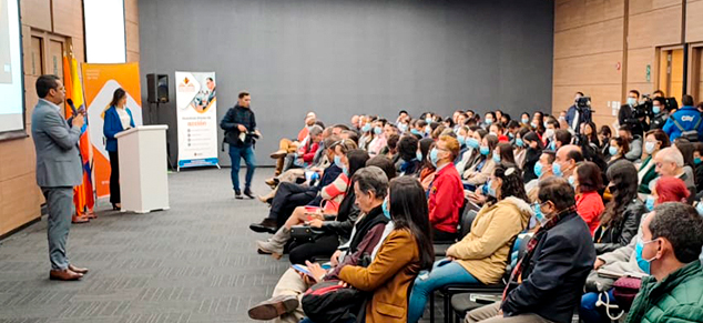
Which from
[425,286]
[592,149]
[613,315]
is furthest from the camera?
[592,149]

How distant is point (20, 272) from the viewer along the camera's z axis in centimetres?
754

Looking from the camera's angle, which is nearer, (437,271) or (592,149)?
(437,271)

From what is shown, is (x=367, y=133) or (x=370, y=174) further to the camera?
(x=367, y=133)

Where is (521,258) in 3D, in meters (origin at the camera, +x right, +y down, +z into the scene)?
(0.90, 0.51, 4.22)

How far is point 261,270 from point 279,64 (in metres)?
10.7

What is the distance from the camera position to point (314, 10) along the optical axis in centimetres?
1785

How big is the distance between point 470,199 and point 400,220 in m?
3.02

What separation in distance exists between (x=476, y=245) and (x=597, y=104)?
10990mm

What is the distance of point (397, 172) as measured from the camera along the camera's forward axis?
829 centimetres

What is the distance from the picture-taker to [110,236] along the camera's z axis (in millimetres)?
9371

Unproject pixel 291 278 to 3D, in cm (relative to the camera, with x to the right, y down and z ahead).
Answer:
(-33, 66, 467)

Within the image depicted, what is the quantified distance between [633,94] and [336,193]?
633 cm

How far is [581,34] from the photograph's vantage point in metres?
16.1

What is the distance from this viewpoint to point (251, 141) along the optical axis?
12961mm

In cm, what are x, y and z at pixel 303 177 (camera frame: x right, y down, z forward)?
(-54, 18, 955)

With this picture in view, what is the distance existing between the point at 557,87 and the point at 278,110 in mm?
6094

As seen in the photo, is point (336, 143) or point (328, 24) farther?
point (328, 24)

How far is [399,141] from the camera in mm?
8468

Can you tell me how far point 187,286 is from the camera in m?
6.94

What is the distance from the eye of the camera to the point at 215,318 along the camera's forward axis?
19.6 feet

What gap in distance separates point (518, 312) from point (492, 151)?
5.03m

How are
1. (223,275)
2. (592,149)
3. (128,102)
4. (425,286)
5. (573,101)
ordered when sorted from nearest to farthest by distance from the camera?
(425,286) < (223,275) < (592,149) < (128,102) < (573,101)
